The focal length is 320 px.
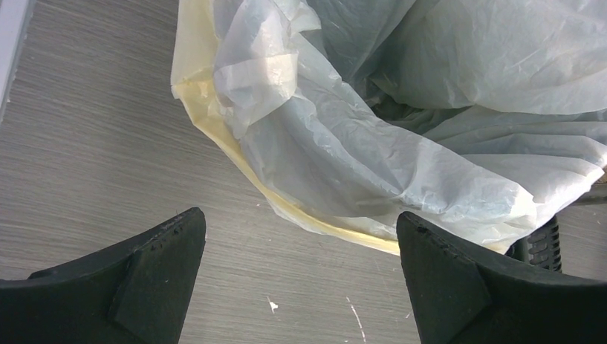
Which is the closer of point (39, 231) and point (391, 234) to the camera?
point (391, 234)

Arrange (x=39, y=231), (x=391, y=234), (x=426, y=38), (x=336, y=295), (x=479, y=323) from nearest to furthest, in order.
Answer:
(x=479, y=323) → (x=391, y=234) → (x=426, y=38) → (x=39, y=231) → (x=336, y=295)

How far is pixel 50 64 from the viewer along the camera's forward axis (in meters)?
0.326

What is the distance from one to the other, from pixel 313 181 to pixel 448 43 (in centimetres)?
16.4

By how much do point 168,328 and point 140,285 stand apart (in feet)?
0.092

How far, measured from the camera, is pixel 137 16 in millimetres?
343

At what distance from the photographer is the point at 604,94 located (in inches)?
6.28

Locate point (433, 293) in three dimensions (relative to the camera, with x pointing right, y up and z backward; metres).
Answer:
(0.043, -0.040, -0.104)

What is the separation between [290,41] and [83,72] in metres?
0.313

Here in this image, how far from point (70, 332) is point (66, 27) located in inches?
14.77

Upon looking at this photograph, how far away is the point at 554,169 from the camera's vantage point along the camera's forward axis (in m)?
0.161

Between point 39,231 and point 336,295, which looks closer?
point 39,231

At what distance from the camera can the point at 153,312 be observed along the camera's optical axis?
98mm

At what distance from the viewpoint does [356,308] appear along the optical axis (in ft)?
1.381

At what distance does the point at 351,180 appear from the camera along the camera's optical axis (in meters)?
0.131

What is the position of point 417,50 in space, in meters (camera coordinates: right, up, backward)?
(0.100, 0.106, -0.280)

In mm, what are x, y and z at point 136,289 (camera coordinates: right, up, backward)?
(-46, -32, -88)

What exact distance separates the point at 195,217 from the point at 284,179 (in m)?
0.046

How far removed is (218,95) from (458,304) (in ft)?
0.391

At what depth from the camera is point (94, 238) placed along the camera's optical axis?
0.343m

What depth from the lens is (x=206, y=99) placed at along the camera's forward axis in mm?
206

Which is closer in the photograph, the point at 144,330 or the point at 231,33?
the point at 144,330

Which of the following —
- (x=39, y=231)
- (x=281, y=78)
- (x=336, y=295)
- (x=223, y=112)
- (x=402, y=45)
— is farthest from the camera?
(x=336, y=295)
